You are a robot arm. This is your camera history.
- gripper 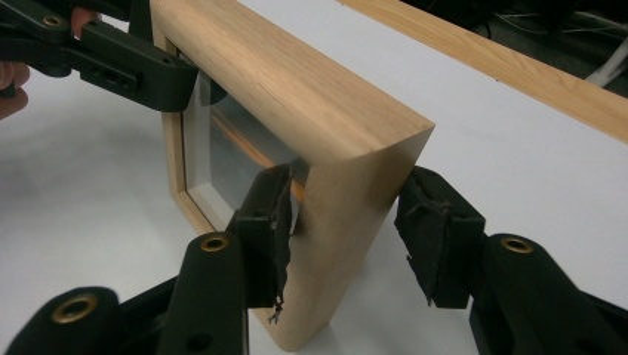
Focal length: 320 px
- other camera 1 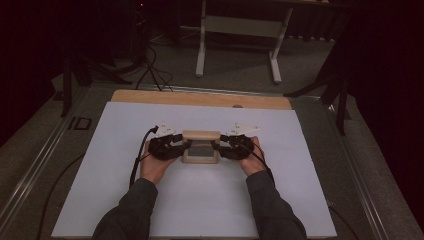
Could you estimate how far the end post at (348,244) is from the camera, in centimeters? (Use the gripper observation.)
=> 8.8
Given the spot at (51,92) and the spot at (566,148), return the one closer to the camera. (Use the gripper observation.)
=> spot at (566,148)
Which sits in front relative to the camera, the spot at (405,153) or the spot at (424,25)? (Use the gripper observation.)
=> spot at (405,153)
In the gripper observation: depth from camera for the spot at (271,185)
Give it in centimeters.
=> 8.1
